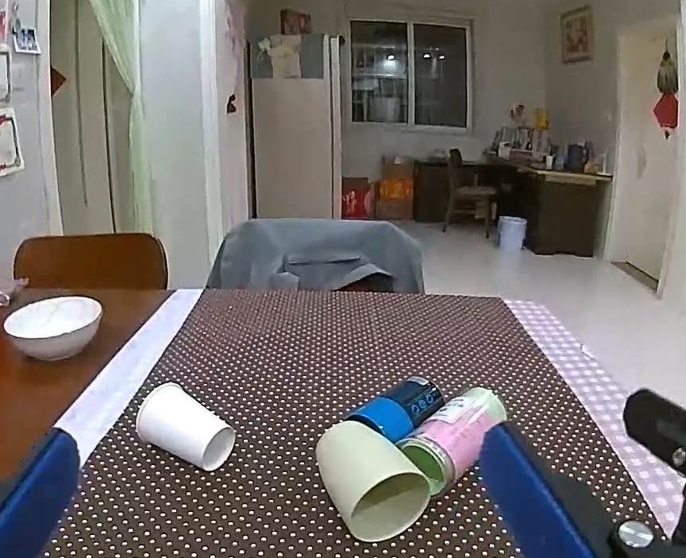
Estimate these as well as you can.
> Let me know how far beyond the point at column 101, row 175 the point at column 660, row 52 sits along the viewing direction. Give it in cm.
78.9
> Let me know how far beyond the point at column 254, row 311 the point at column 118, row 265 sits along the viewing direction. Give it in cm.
22.0
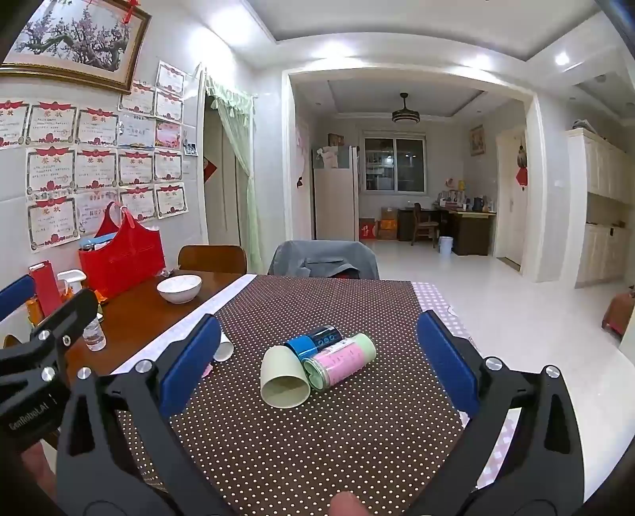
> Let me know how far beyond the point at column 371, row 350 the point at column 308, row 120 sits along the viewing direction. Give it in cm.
319.9
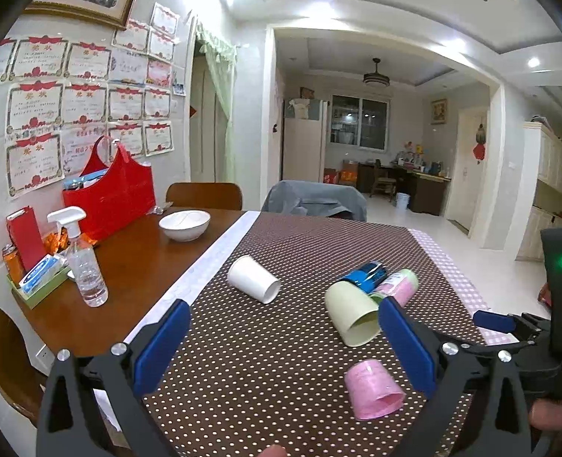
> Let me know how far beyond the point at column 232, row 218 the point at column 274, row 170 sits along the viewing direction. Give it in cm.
234.5
